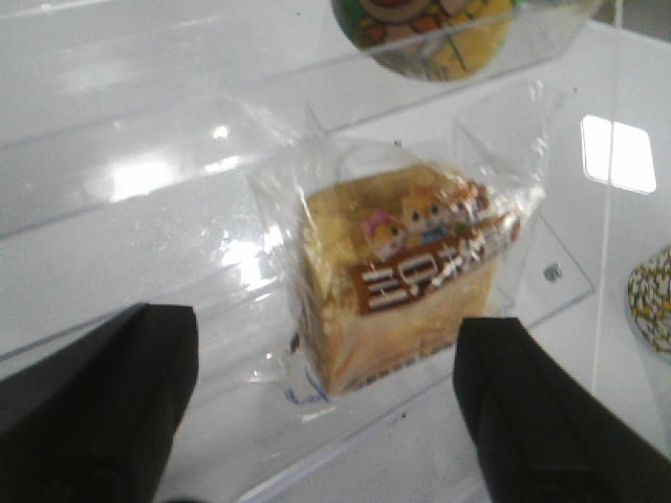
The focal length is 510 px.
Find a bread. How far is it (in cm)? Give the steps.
Pixel: (402, 245)
Endpoints: (304, 305), (505, 212)
Size in pixels = √((505 − 304)² + (305 − 212)²) = 221 px
Physical size ≈ 7.3 cm
Depth = focal length × physical size / size in pixels = 510 × 7.3 / 221 = 16.8 cm
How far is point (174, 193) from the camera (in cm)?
35.7
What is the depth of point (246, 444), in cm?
29.1
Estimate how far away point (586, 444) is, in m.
0.072
